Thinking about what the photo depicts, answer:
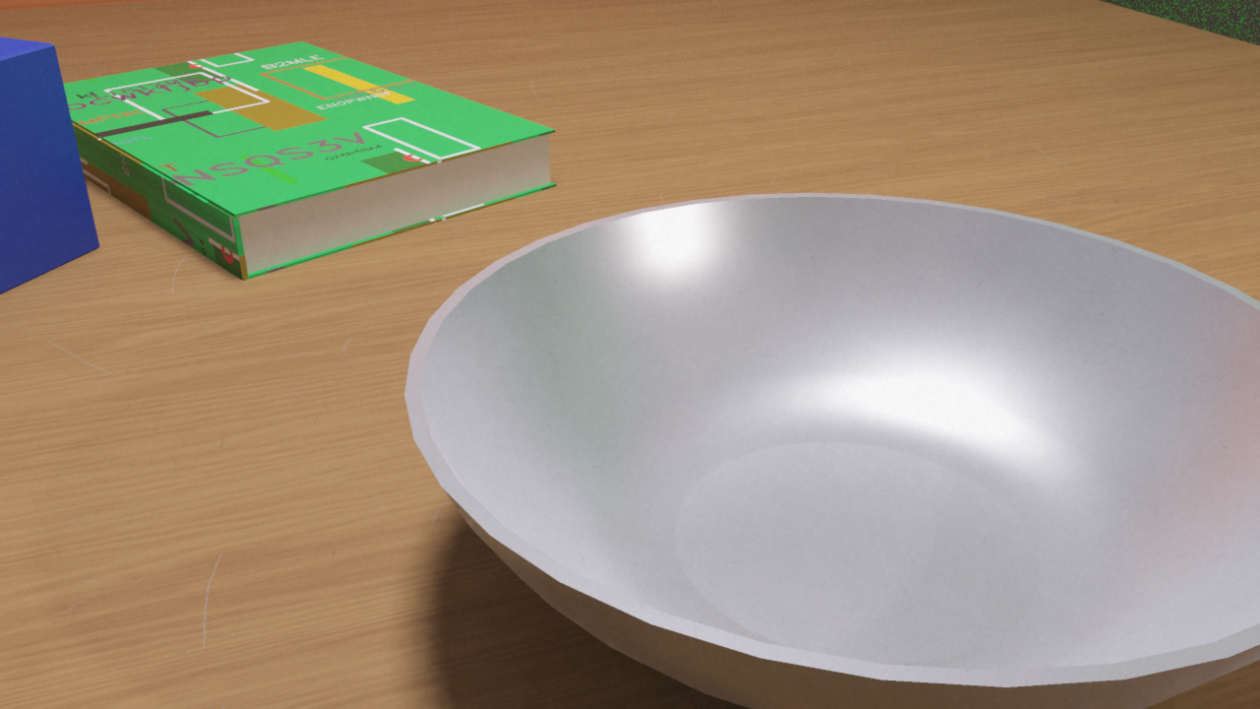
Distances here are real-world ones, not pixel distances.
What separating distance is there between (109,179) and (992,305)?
32.7 cm

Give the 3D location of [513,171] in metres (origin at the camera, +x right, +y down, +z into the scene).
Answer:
(-0.044, -0.069, 0.445)

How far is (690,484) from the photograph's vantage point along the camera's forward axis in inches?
10.71

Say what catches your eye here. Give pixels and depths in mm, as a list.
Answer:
- book [296,153]: 424 mm

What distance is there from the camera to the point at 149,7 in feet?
2.453

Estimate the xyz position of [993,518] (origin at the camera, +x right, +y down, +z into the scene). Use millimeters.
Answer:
(80, 36, 261)

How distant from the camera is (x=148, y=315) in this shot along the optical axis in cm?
35.8

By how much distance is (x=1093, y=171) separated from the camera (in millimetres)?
477

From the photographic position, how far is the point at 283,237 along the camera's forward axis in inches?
15.26

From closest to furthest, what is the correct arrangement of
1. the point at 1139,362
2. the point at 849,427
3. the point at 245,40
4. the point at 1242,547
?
the point at 1242,547 → the point at 1139,362 → the point at 849,427 → the point at 245,40

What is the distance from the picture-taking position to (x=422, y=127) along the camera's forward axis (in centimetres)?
45.1

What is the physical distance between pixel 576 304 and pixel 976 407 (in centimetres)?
10.1

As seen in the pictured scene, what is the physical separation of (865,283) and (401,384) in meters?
0.128

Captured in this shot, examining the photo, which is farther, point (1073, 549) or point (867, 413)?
point (867, 413)

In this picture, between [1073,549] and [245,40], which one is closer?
[1073,549]

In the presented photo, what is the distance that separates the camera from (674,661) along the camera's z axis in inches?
6.73

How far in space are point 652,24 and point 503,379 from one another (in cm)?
49.5

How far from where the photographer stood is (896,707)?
0.161 m
